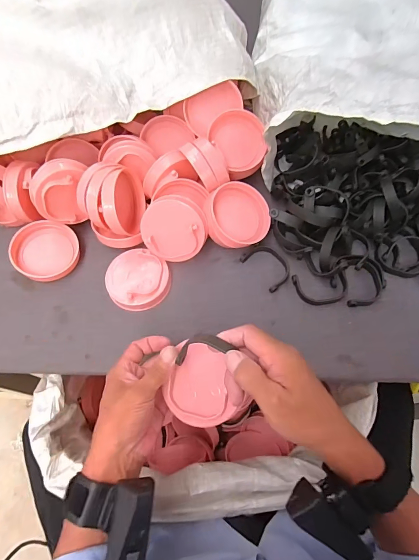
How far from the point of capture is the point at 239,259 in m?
0.52

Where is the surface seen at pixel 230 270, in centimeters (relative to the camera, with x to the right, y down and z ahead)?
(3.3, -1.5, 52.5)

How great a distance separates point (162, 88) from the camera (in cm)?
53.8

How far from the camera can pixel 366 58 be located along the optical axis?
586mm

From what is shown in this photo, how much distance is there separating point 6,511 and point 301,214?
47.03 inches

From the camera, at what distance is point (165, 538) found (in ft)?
1.47

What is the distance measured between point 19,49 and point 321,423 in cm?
64.8

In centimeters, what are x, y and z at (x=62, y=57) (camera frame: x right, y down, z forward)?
(-23.2, -35.0, 52.0)

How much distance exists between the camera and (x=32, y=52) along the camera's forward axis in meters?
0.51

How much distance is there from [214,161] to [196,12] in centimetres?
27.1

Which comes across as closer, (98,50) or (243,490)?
(243,490)

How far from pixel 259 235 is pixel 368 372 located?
0.820 feet

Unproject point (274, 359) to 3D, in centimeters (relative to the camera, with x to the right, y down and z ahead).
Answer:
(5.8, 7.1, 29.5)

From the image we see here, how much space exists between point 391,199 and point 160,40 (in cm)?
45.1

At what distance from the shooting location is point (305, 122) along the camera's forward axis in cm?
63.6

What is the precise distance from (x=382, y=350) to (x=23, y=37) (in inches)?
28.13

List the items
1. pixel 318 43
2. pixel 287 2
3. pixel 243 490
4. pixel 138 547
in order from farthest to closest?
pixel 287 2 → pixel 318 43 → pixel 243 490 → pixel 138 547

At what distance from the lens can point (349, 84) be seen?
0.49 m

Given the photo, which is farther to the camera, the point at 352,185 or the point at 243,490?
the point at 352,185

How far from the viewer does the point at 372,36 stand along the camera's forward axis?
60.0 centimetres

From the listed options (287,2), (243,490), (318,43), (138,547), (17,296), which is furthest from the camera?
(287,2)

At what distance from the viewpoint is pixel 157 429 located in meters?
0.35

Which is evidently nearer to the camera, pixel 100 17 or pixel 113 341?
pixel 113 341
